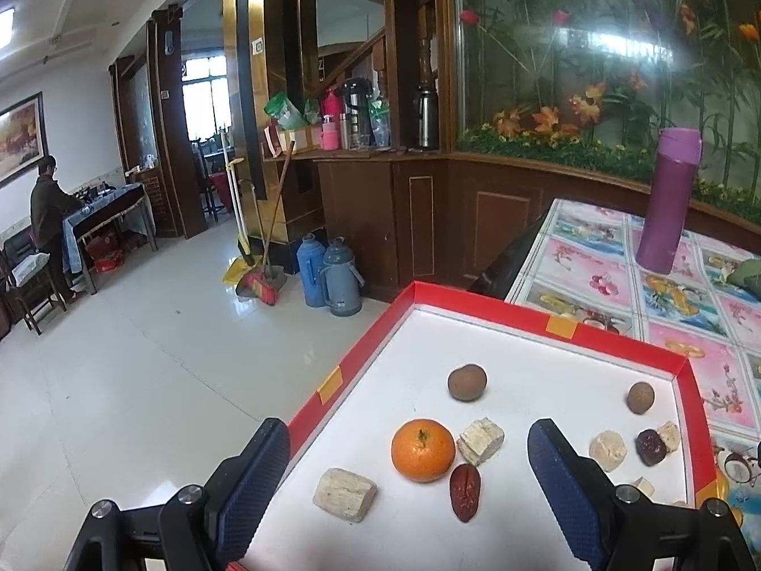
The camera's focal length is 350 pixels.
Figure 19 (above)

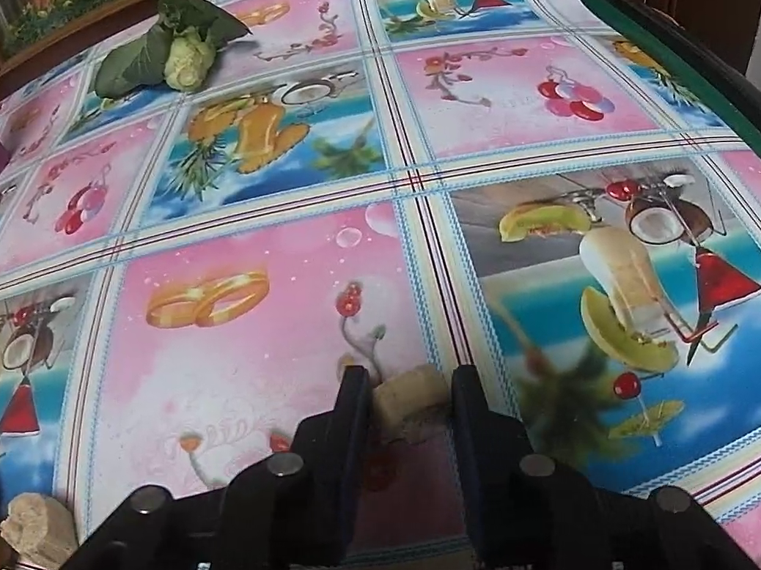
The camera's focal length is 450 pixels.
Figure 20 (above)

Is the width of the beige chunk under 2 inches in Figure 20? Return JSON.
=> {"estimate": true}
